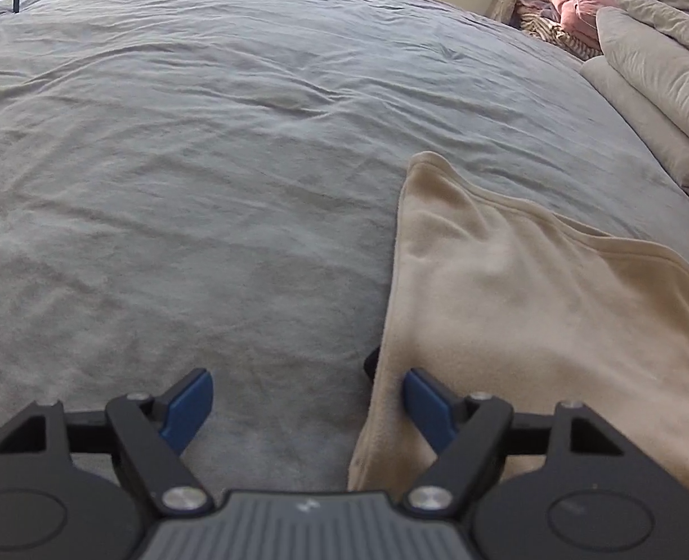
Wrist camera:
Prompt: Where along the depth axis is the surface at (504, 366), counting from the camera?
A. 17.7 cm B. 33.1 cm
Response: A

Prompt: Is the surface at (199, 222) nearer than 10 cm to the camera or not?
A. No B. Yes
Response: A

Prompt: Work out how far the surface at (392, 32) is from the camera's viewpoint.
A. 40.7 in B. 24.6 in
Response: B

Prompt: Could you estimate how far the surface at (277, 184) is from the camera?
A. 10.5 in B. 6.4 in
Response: A

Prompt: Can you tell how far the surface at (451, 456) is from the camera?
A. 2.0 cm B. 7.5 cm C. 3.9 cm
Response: B

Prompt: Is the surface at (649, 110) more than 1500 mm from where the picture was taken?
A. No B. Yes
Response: A

